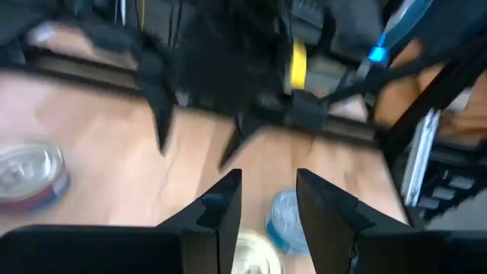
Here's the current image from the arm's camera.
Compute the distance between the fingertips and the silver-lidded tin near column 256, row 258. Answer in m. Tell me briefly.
Something like 0.183 m.
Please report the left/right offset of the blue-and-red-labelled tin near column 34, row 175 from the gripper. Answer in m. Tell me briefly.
Should be 0.247 m left.
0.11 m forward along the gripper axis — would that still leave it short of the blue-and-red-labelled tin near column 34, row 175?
yes
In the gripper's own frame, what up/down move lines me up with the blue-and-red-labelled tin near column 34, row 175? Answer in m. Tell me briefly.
The gripper should go 0.075 m down.
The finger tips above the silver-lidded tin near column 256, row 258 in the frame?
Yes.
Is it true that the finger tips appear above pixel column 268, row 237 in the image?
Yes.
